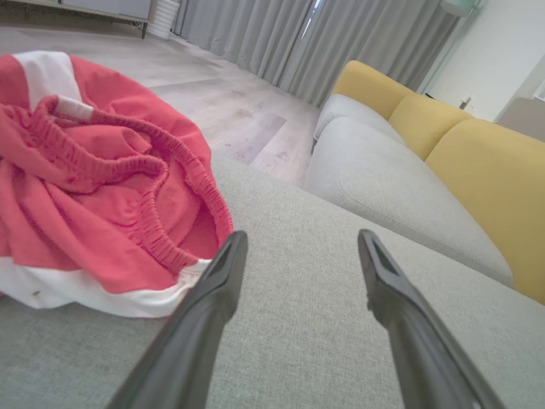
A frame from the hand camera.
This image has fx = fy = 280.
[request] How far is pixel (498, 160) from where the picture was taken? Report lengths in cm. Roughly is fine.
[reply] 98 centimeters
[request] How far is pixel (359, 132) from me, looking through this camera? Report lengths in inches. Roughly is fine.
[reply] 48 inches
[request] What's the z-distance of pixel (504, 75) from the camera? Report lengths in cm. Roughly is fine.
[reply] 166 centimeters
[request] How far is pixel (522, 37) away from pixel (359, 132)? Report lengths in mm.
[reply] 1537 millimeters
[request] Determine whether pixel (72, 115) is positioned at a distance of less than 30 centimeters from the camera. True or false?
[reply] true
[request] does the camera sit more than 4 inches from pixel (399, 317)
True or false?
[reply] false
